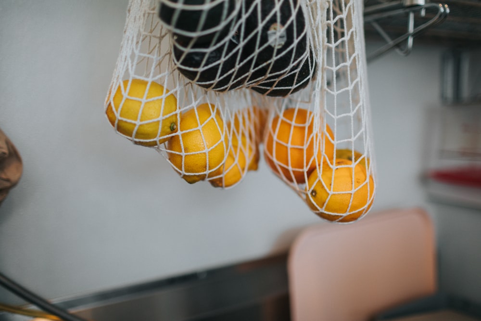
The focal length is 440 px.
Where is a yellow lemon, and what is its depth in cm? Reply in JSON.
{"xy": [198, 144], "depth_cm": 44.8}
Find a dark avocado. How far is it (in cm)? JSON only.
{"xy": [217, 69], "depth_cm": 40.5}
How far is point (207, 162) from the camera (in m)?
0.455
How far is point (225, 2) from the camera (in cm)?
37.1
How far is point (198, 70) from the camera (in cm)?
40.1
